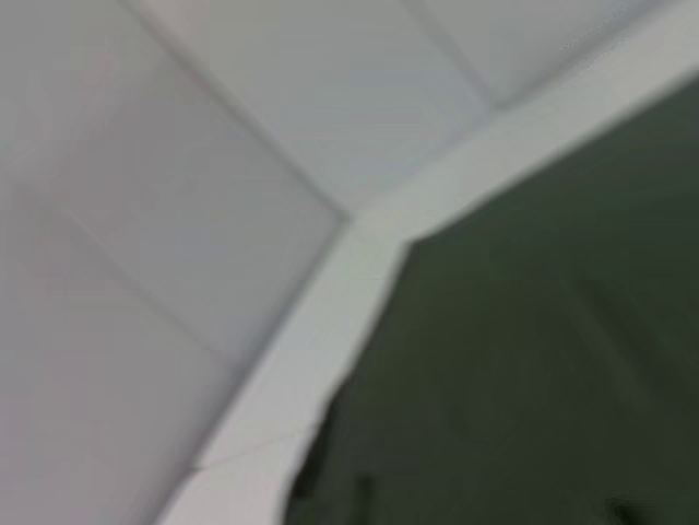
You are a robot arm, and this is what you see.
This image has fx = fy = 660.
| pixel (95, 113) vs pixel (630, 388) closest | Pixel (630, 388). |
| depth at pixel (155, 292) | 108.0 cm. |
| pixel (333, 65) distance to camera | 113.6 cm. |
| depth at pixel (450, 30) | 100.9 cm. |
